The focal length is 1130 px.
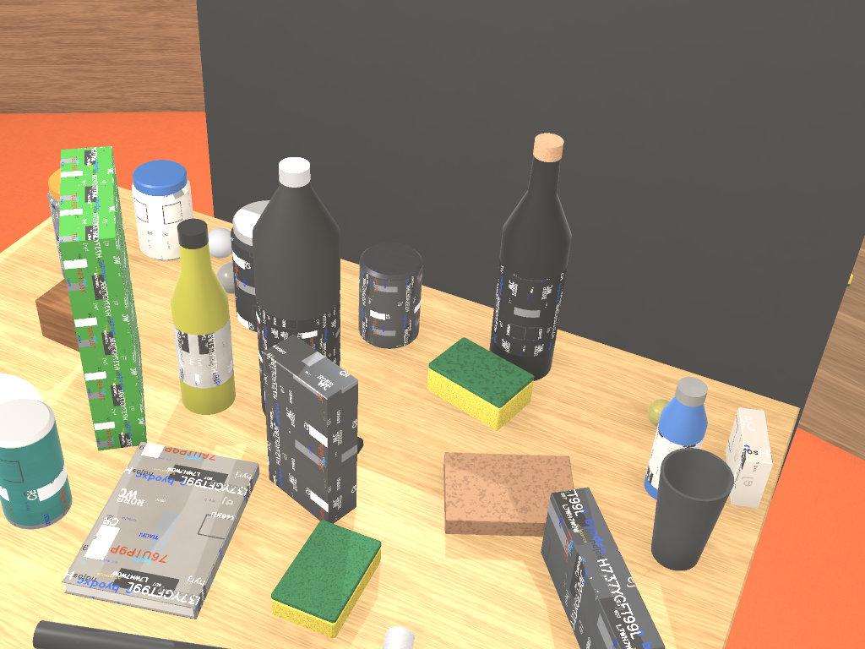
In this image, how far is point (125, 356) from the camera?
3.733 feet

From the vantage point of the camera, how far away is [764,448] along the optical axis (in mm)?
1168

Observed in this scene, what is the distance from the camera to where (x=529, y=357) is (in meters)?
1.31

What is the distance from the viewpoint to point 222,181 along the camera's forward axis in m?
1.91

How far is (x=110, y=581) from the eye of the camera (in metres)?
1.06

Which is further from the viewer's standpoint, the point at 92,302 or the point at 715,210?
the point at 715,210

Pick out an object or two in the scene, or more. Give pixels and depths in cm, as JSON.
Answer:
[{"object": "can", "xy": [31, 466], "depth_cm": 106.6}, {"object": "box", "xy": [101, 295], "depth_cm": 108.6}]

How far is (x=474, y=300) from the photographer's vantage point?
5.965 ft

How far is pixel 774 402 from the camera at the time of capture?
132.5 cm

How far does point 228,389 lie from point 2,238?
2083mm

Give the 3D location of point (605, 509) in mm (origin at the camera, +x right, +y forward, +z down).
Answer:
(180, 1182, 192)

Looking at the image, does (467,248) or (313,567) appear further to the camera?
(467,248)

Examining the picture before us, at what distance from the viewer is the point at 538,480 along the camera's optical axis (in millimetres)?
1179

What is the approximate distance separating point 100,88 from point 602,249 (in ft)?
7.94

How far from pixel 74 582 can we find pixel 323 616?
0.776ft

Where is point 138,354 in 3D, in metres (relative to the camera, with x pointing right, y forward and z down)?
(-0.328, 1.269, 0.034)

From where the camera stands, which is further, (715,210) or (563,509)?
(715,210)

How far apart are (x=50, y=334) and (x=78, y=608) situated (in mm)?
401
